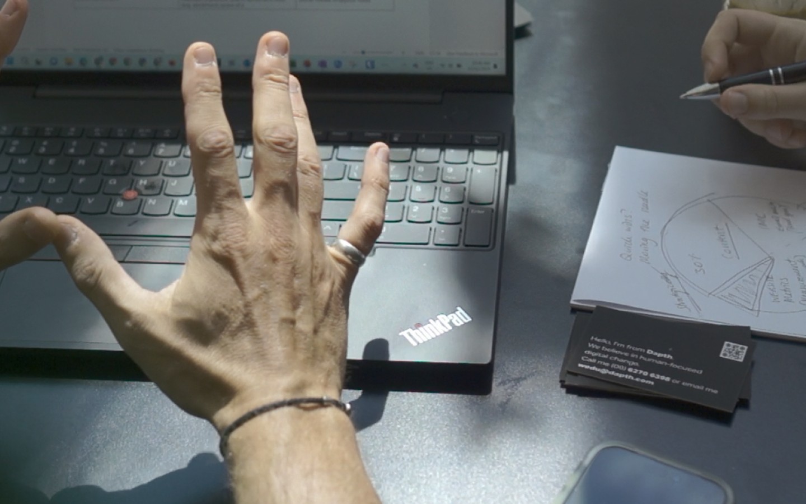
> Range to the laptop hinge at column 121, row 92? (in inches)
Approx. 31.9 inches
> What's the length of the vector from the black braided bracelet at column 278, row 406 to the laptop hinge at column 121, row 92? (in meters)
Approx. 0.332 meters
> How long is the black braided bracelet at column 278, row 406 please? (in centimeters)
Approx. 5.7 centimeters
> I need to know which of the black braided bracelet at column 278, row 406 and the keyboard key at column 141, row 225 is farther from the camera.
The keyboard key
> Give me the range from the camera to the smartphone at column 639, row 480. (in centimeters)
Approx. 59.1 centimeters
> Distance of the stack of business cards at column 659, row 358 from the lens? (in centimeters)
Approx. 63.8 centimeters
